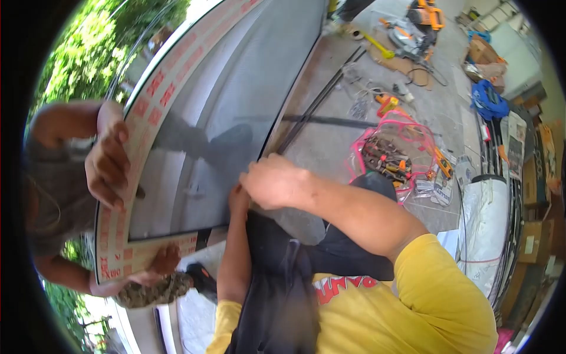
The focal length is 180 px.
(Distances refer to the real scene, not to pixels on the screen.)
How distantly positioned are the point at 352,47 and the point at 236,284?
124.7cm

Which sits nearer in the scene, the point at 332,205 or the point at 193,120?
the point at 332,205

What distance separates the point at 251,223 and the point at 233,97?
26.84 inches

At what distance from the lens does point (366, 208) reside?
9.89 inches

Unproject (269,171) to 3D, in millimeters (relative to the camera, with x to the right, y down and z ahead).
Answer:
(-44, -12, 269)

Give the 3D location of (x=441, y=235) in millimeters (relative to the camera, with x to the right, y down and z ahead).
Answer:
(718, 280, 666)

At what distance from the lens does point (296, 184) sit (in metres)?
0.250

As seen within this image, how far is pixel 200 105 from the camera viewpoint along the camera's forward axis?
0.774 m

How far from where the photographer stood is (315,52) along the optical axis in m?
0.858

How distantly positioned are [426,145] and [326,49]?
2.492 feet

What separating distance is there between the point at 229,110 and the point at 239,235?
660mm

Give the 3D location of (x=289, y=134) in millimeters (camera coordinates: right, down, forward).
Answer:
(-41, -203, 792)

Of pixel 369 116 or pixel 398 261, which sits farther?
pixel 369 116

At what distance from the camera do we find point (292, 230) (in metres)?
0.716

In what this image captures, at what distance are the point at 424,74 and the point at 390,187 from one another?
40.78 inches

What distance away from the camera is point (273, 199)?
0.863 ft

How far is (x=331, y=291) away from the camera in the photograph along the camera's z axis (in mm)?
304

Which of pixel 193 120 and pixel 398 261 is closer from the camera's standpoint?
pixel 398 261

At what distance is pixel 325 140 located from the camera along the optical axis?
785 mm

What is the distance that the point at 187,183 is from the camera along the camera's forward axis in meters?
0.736

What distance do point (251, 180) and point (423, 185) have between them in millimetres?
784
